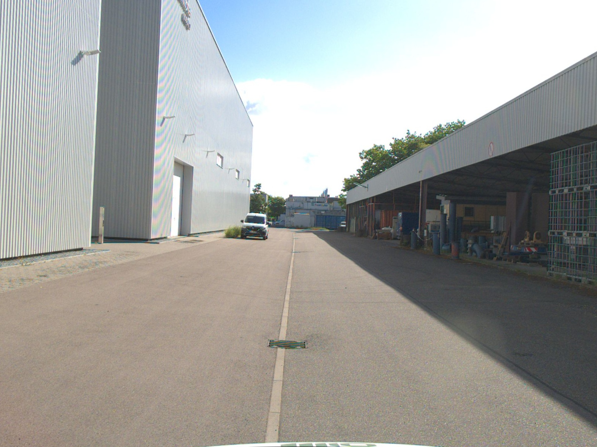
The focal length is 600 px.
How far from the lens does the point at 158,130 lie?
29.2 metres

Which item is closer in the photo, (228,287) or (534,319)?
(534,319)

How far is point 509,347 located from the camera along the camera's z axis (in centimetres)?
721

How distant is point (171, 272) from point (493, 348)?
9721 millimetres

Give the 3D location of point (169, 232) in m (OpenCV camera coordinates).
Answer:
(-7.05, 0.46, 33.03)

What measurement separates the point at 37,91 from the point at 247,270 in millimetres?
7198

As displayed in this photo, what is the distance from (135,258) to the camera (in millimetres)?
18159

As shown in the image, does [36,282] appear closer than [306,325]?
No

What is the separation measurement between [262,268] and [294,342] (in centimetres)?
1068

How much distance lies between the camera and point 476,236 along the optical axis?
31.6 m

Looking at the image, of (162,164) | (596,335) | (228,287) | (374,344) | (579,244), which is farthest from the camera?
(162,164)

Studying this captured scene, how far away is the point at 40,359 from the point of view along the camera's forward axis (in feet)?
19.1

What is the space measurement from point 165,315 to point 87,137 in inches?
486

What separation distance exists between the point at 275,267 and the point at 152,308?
388 inches

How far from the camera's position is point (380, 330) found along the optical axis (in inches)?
333

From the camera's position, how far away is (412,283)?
14910mm

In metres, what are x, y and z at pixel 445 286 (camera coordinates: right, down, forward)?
(3.50, 1.43, 14.35)

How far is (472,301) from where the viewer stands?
11390 mm

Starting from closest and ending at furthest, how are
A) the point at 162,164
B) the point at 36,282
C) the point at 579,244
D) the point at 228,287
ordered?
1. the point at 36,282
2. the point at 228,287
3. the point at 579,244
4. the point at 162,164

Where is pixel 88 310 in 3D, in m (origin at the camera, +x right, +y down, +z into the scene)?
(-3.04, 1.21, 8.71)

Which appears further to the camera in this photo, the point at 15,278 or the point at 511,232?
the point at 511,232

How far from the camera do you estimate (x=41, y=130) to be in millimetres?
16037

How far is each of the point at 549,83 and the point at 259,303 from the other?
1218 centimetres
